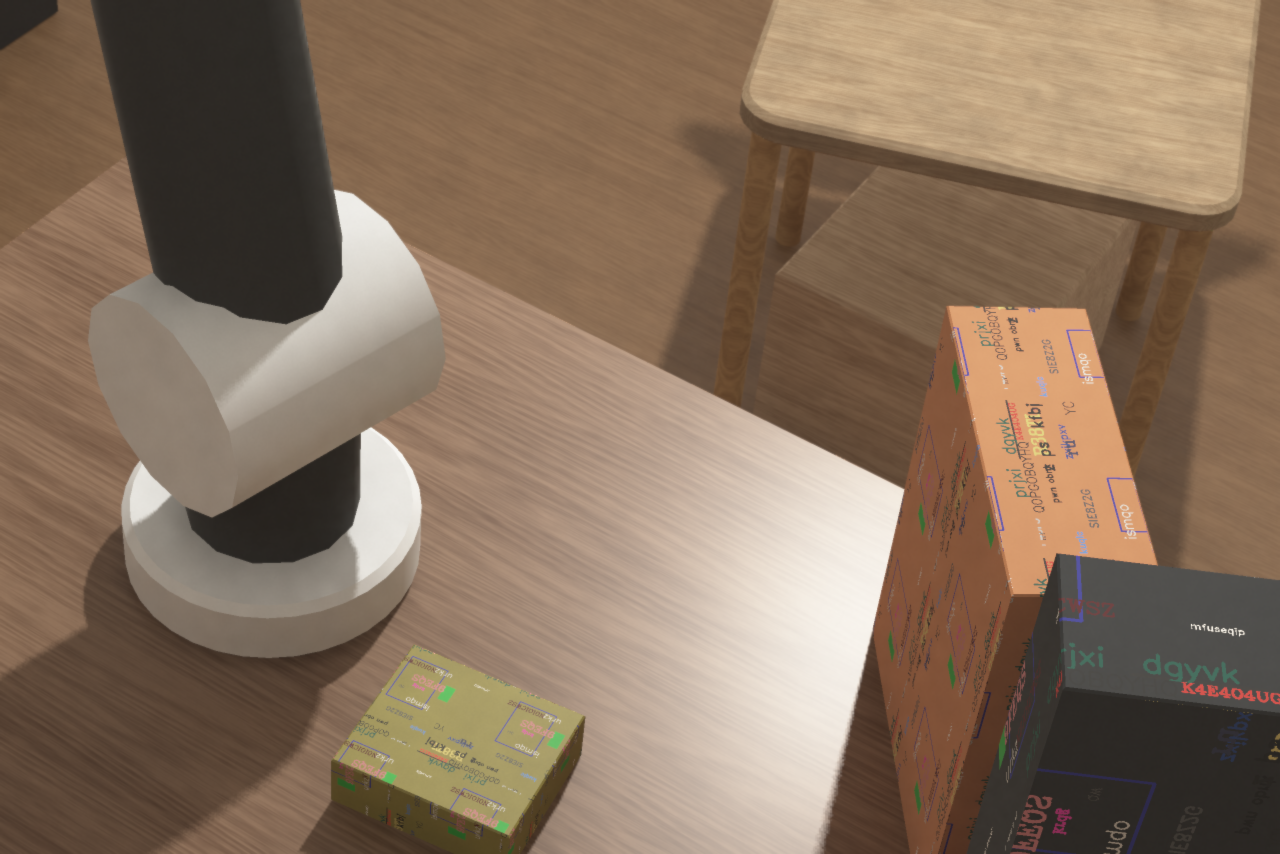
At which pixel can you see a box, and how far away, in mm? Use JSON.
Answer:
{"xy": [991, 543], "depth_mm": 929}

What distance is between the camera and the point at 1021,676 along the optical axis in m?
0.808

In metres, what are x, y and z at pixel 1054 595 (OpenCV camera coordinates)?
(0.128, 0.052, 0.764)

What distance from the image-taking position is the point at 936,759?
1.015 m

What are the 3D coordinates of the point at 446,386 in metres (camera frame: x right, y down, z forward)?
(-0.097, -0.020, 1.244)

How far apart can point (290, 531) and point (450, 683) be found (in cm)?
9.9

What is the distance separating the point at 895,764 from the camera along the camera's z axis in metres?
1.095

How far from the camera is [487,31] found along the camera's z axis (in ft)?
9.738

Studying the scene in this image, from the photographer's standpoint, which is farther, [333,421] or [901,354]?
[901,354]

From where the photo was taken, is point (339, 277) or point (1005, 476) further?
point (339, 277)

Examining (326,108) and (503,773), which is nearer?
(503,773)

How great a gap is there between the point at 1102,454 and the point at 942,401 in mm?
83

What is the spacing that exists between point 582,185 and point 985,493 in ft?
6.139

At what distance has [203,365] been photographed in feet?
3.262

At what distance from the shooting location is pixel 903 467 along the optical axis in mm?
2452

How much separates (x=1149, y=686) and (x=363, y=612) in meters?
0.466

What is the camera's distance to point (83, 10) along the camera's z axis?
2930mm

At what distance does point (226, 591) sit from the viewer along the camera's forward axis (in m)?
1.090
